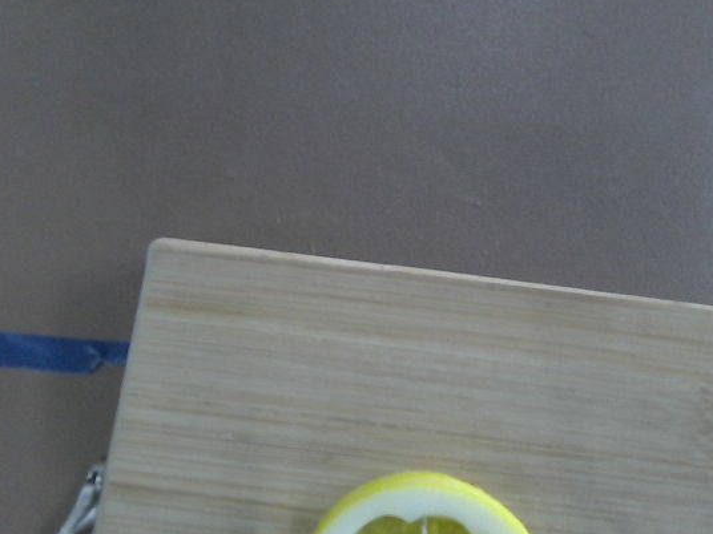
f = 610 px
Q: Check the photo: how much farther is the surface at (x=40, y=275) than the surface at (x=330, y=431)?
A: 32 millimetres
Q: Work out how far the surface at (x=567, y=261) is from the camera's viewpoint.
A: 186 millimetres
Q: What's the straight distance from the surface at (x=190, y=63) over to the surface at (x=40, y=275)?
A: 81 millimetres
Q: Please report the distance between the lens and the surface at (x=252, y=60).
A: 199 millimetres
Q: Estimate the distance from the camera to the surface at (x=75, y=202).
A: 191 millimetres
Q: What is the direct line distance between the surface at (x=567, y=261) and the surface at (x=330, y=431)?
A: 89 millimetres
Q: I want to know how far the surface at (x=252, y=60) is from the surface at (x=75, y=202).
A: 71 millimetres
